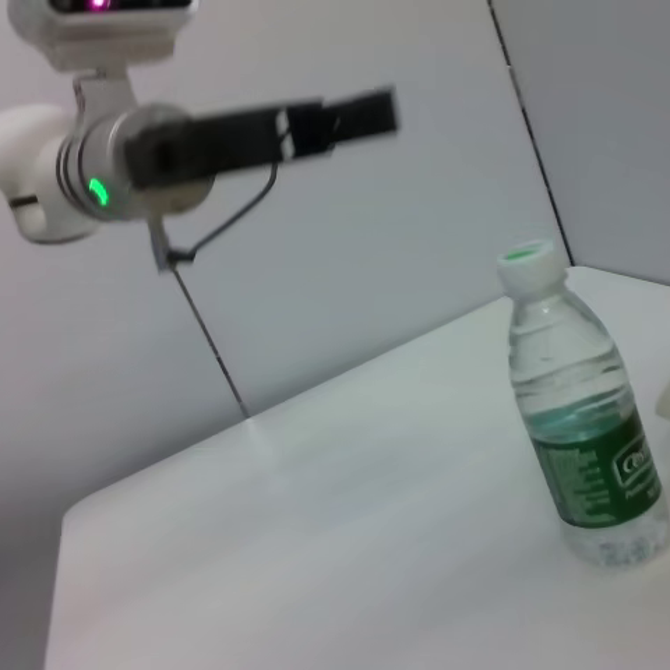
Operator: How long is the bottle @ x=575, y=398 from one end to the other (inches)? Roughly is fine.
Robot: About 7in.
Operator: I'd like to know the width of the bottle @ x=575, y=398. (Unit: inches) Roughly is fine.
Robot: About 2in.
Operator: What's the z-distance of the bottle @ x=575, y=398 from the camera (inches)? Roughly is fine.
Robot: About 17in.
